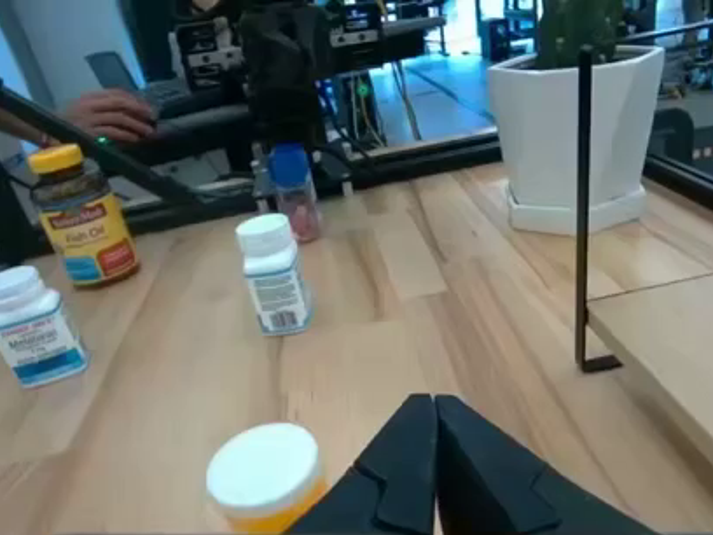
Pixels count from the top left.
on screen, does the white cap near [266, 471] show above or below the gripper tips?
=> The white cap near [266, 471] appears below the gripper tips in the image.
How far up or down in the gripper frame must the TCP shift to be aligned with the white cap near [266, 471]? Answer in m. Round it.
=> It's 0.07 metres down.
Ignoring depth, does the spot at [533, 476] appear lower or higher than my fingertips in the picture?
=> In the picture, the spot at [533, 476] appears lower than the fingertips.
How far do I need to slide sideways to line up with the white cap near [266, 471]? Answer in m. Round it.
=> It comes to 0.06 metres left.
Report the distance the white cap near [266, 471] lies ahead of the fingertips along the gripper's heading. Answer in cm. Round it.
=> Still 9 centimetres.
